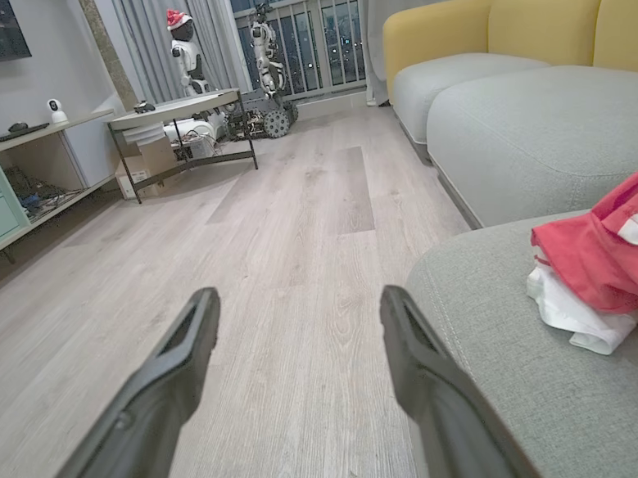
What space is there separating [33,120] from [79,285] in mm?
1313

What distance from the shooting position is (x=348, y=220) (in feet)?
4.954

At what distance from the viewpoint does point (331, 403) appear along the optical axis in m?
0.777

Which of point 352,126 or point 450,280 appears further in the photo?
point 352,126

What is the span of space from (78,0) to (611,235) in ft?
11.080

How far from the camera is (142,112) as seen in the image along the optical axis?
240.7cm

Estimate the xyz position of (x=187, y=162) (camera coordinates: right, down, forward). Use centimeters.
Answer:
(-81.5, -47.0, 249.1)

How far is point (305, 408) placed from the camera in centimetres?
77.6

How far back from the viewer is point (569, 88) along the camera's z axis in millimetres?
1110

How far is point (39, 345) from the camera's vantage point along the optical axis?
45.57 inches

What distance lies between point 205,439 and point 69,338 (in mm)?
660

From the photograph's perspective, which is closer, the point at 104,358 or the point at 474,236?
the point at 474,236

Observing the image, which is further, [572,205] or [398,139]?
[398,139]

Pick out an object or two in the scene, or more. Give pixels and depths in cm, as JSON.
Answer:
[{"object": "seat", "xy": [559, 399], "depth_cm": 29.2}]

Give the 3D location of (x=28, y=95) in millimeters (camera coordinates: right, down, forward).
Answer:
(-1620, -802, 2172)

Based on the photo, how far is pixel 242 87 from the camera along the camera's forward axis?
11.764ft

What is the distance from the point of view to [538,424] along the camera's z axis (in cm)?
28.3

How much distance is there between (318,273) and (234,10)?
3.192 metres
